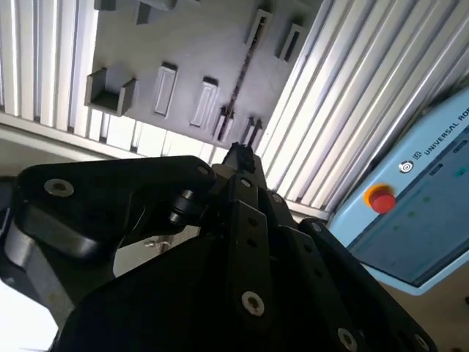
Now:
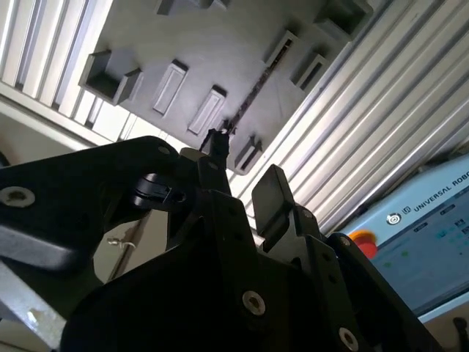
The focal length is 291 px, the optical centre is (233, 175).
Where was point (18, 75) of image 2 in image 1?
[34, 109]
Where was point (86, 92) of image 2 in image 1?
[93, 111]
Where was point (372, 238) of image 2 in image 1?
[389, 190]
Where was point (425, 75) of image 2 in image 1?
[406, 17]
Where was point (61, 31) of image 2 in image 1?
[60, 61]
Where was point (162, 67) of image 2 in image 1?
[153, 71]
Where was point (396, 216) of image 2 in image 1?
[408, 163]
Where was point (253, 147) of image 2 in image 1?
[253, 127]
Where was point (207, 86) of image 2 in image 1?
[198, 79]
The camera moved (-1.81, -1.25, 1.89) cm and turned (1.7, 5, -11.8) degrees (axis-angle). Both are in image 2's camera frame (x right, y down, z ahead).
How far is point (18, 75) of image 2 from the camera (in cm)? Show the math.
In image 1: (34, 109)
Lens distortion: small
Corrected for the turn = (34, 109) rotated by (-1.7, -5, 11.8) degrees = (15, 70)
Disparity in y = 70 − 75 = -5 px, too small to triangulate
Depth ≈ 31.1 cm
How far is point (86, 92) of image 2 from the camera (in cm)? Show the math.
In image 1: (93, 111)
Lens distortion: small
Corrected for the turn = (93, 111) rotated by (-1.7, -5, 11.8) degrees = (78, 86)
Disparity in x = 78 − 86 = -8 px, too small to triangulate
Depth ≈ 31.7 cm
